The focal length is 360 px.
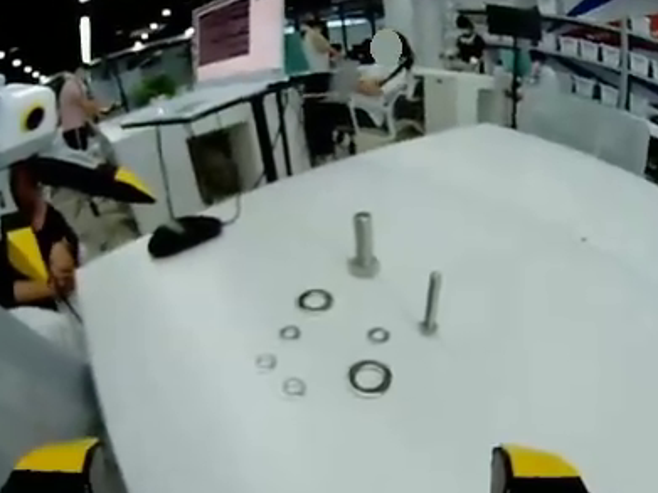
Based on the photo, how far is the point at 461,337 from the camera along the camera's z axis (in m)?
0.291

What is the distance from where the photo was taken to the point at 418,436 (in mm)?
213

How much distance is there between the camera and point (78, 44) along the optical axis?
333.1 cm

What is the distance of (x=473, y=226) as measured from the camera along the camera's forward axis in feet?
1.508

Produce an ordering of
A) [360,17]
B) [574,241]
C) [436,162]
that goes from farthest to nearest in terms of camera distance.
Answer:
[360,17]
[436,162]
[574,241]

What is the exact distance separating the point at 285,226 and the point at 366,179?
8.19 inches

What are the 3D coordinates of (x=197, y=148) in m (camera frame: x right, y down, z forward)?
(-0.854, -0.676, 2.226)

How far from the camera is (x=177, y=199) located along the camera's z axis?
190.3cm

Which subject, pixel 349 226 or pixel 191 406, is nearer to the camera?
pixel 191 406

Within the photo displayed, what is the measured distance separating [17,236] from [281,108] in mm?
1798

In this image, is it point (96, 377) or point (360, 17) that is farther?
point (360, 17)

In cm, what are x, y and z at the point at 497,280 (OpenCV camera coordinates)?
(18.4, 3.1, 35.8)

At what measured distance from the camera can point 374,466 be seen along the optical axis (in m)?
0.196

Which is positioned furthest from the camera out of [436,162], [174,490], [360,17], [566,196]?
[360,17]

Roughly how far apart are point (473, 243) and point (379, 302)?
169mm

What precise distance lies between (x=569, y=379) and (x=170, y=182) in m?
2.001

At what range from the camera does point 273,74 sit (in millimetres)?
687

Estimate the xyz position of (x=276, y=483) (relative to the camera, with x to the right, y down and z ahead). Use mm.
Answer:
(-29, 149, 188)

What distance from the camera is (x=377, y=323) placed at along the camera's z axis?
0.313m

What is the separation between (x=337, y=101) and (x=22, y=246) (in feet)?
7.624

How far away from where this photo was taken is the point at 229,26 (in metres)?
0.742

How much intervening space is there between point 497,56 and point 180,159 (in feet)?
11.494

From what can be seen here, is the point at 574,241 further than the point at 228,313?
Yes
